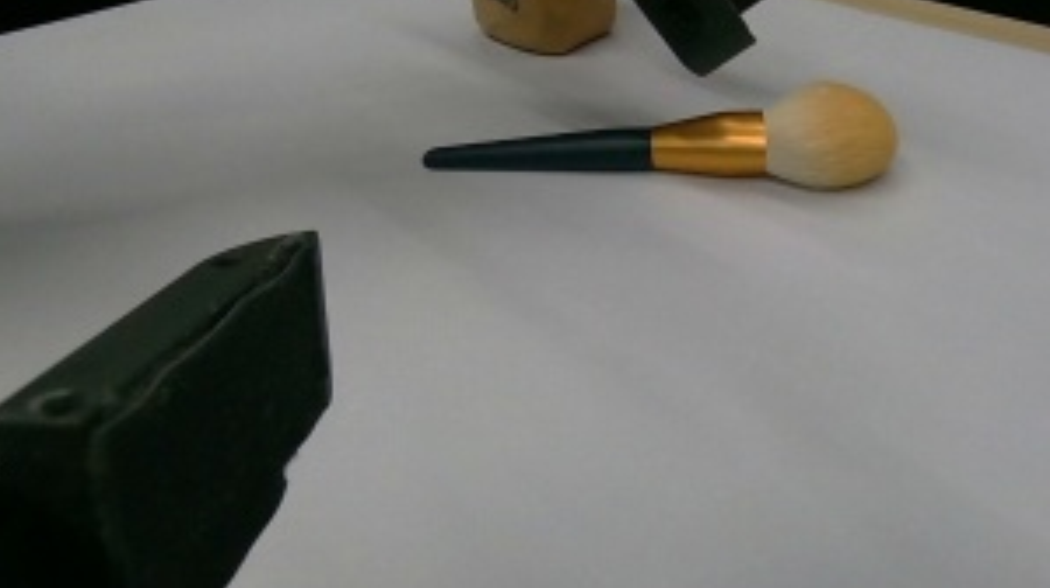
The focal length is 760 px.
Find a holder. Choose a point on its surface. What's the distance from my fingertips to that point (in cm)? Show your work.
Where the fingertips would meet: at (678, 243), depth: about 11.2 cm
Holder: at (544, 8), depth: about 41.3 cm
Ahead = object depth - fingertip depth = 41.3 - 11.2 = 30.1 cm
Right of the fingertips: about -4.9 cm
Down from the fingertips: about -11.0 cm
Distance = sqrt(ahead^2 + right^2 + down^2) = sqrt(30.1^2 + (-4.9)^2 + (-11.0)^2) = 32.4 cm
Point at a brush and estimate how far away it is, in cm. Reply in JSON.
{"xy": [666, 148], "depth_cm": 31.2}
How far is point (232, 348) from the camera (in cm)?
6.9
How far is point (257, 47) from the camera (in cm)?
45.9
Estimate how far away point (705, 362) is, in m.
0.23
